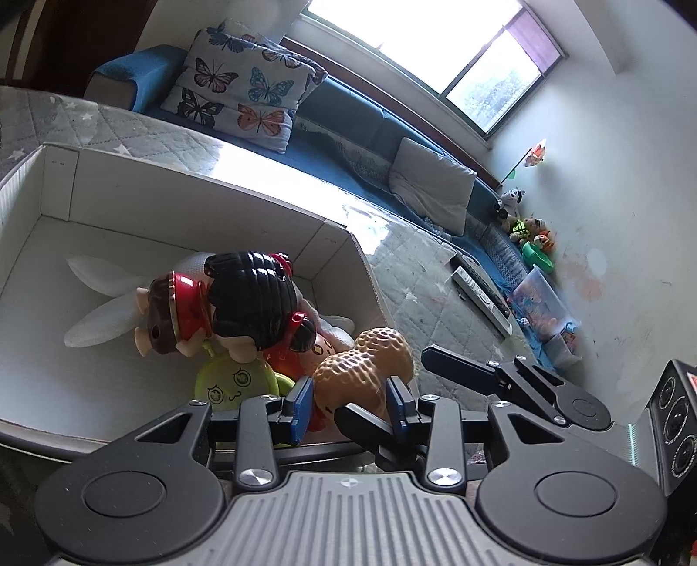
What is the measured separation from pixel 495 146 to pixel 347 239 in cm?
285.0

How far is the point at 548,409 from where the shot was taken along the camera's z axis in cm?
15.3

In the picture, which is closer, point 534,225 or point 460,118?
point 534,225

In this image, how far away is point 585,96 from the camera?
5.478 ft

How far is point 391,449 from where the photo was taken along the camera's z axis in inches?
4.87

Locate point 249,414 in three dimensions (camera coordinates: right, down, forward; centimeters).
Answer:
(-3.0, 3.2, 9.0)

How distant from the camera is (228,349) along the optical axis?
0.155m

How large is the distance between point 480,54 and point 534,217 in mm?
1455

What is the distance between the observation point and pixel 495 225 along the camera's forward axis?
2.115 metres

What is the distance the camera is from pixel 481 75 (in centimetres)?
206.5

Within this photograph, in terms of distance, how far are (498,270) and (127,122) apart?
209.9cm

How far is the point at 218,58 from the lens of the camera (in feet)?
3.159

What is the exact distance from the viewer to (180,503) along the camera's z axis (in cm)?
4.9

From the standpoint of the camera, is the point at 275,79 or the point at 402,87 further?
the point at 402,87

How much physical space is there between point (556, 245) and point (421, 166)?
1.093 metres

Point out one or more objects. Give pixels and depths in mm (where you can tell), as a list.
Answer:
- white rabbit-eared toy [106,324]: 146 mm
- orange toy [288,362]: 181 mm
- green face toy [233,381]: 150 mm
- white cardboard box [57,182]
- tan peanut-shaped toy [364,368]: 156 mm

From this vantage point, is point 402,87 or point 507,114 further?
point 507,114

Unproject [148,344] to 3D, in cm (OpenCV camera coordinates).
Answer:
(-10.3, 1.8, 14.1)
